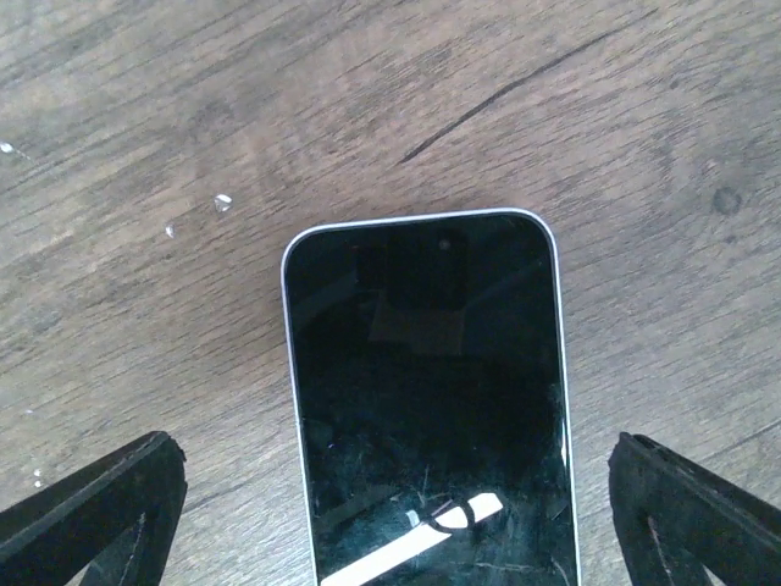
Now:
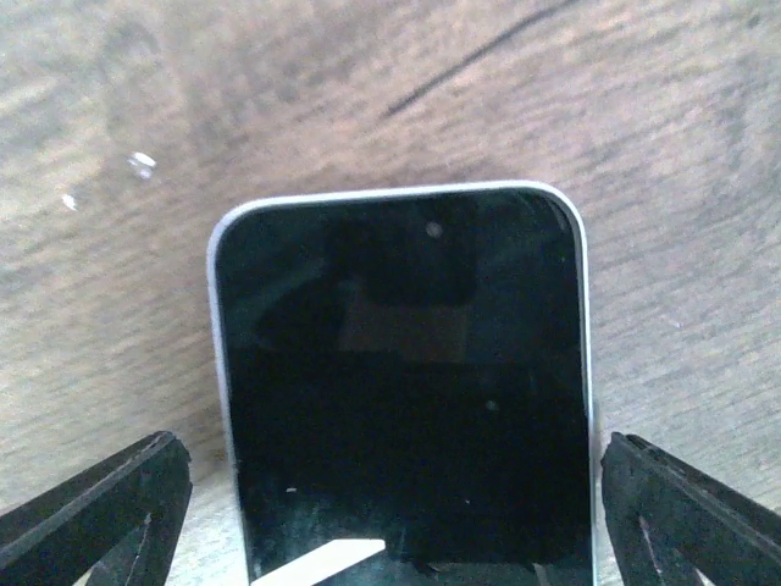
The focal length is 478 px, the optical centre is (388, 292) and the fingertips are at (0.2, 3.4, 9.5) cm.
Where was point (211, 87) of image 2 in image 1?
[273, 144]
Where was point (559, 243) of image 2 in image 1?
[536, 253]
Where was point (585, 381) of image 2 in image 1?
[560, 357]
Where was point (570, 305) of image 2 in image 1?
[546, 301]
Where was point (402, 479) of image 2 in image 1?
[422, 431]
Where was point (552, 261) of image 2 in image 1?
[531, 267]
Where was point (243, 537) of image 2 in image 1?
[305, 479]
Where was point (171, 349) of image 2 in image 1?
[244, 340]
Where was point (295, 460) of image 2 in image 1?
[343, 419]
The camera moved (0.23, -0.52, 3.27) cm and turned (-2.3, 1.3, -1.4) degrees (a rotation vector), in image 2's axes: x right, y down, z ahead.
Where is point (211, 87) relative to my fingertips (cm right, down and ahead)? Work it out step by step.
In image 1: (273, 144)
Lens distortion: small
Corrected for the turn = (273, 144) rotated by (2.3, -1.3, 1.4) degrees = (264, 119)
Parallax in x = 264 - 211 = 53 px
Pixels from centre = 264 - 388 = -124 px
Depth = (focal length * move right - pixels from centre * move ahead) / parallax = (478 * 0.23 - (-124) * 3.27) / 53 = (109.94 - (-405.48)) / 53 = 515.42 / 53 = 9.7 cm
Right of the camera = (x - centre x) * depth / focal length = (211 - 388) * 9.7 / 478 = -3.6 cm
Down from the camera = (y - centre y) * depth / focal length = (87 - 292) * 9.7 / 478 = -4.2 cm
Offset = (right, down, depth) - fingertips = (-3.6, -4.2, 9.7) - (0.2, 3.4, 9.5) = (-3.8, -7.6, 0.2) cm
If I closed now, would that point be between the fingertips? no
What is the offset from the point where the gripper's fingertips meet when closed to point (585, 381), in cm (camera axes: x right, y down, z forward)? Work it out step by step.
In image 1: (560, 357)
Lens distortion: small
Corrected for the turn = (560, 357) rotated by (2.3, -1.3, 1.4) degrees = (546, 341)
Parallax in y = 341 - 381 = -40 px
Pixels from centre = 341 - 292 = 49 px
Depth = (focal length * move down - pixels from centre * move ahead) / parallax = (478 * (-0.52) - 49 * 3.27) / (-40) = (-248.56 - 160.23) / (-40) = -408.79 / (-40) = 10.2 cm
Right of the camera = (x - centre x) * depth / focal length = (585 - 388) * 10.2 / 478 = 4.2 cm
Down from the camera = (y - centre y) * depth / focal length = (381 - 292) * 10.2 / 478 = 1.9 cm
Offset = (right, down, depth) - fingertips = (4.2, 1.9, 10.2) - (0.2, 3.4, 9.5) = (4.0, -1.5, 0.7) cm
If I closed now, would that point be between the fingertips? maybe
